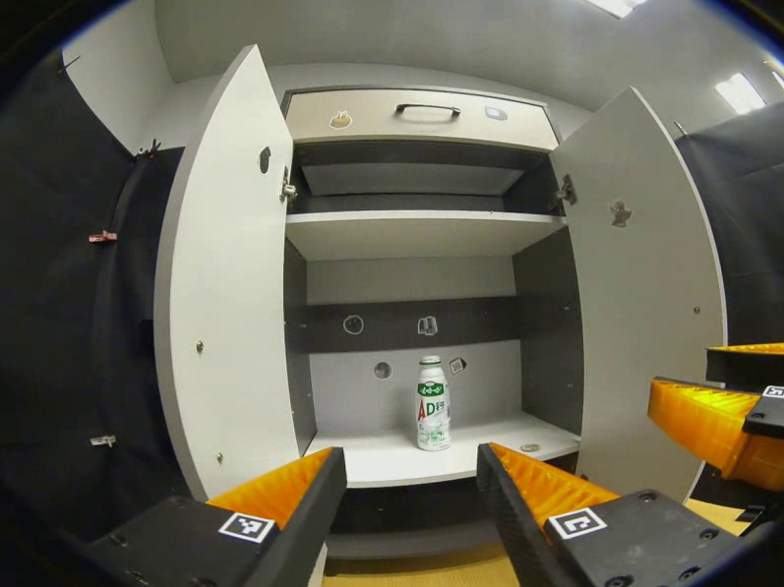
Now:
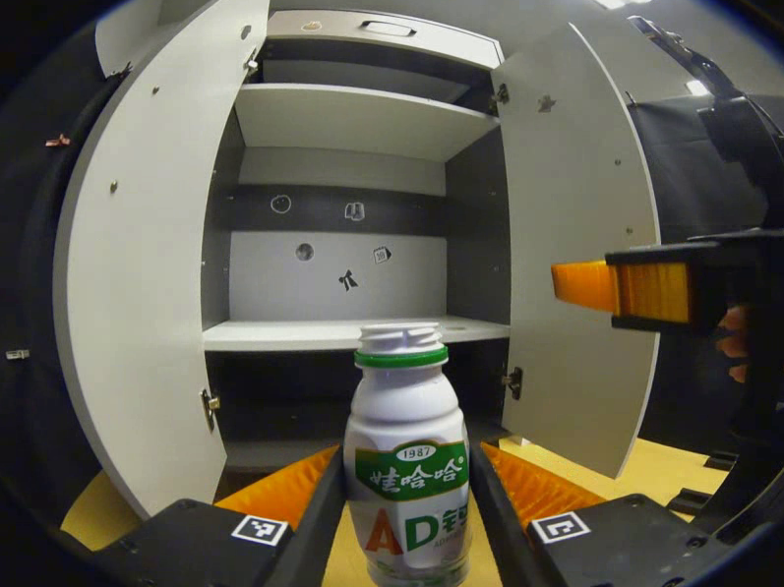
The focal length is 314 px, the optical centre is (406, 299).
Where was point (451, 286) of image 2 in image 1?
[525, 389]
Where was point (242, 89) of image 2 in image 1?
[288, 223]
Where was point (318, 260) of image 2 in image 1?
[396, 376]
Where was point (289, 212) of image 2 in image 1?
[363, 333]
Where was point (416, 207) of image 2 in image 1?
[487, 313]
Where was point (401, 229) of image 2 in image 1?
[475, 338]
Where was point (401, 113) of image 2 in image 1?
[462, 228]
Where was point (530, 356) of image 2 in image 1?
[597, 464]
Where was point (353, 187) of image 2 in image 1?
[423, 300]
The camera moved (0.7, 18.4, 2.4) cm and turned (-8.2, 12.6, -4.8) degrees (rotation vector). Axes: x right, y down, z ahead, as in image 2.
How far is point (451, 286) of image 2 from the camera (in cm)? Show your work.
In image 1: (525, 389)
Lens distortion: too large to triangulate
Estimated depth ~ 72.8 cm
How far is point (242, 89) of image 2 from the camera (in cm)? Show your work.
In image 1: (288, 223)
Lens distortion: too large to triangulate
Estimated depth ~ 35.7 cm
